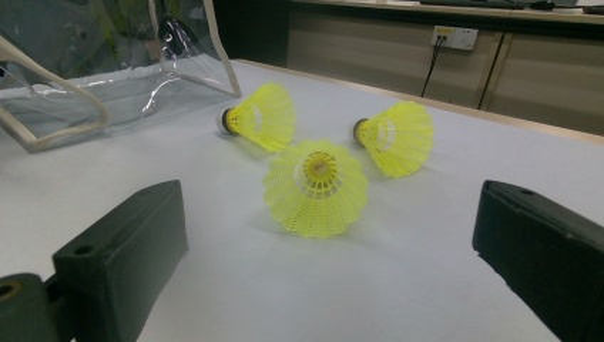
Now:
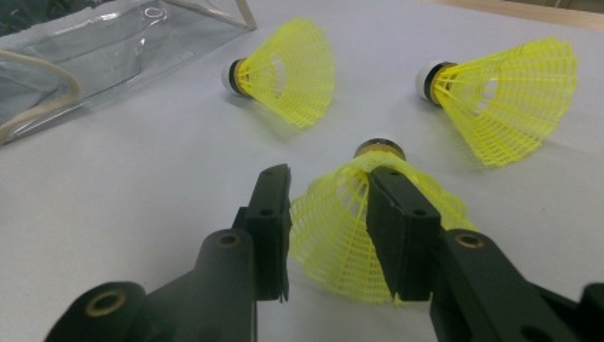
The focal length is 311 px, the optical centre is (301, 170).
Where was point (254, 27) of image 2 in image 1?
[239, 95]
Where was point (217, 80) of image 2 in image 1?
[210, 124]
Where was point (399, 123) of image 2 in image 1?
hidden
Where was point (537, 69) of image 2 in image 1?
[414, 122]
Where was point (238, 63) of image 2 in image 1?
[229, 110]
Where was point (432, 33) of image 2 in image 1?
[365, 109]
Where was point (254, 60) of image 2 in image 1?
[241, 109]
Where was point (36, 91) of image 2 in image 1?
[65, 121]
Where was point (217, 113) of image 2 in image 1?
[210, 142]
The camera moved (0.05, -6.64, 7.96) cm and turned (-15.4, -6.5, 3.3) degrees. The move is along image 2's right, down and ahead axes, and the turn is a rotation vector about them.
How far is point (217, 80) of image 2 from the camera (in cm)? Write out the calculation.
Same point in image 1: (210, 124)
Lens distortion: small
Without the rotation = (210, 124) rotated by (15.4, 6.5, -3.3) degrees = (237, 40)
Shift in y = 40 - 80 = -40 px
Pixels from centre = 40 - 170 = -130 px
Depth = (focal length × move down - pixels from centre × move ahead) / shift = (311 × (-6.64) - (-130) × 7.96) / (-40) = (-2065.04 - (-1034.8)) / (-40) = -1030.24 / (-40) = 25.8 cm
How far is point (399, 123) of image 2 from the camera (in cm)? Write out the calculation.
Same point in image 1: hidden, so can't triangulate
Depth ≈ 20.1 cm
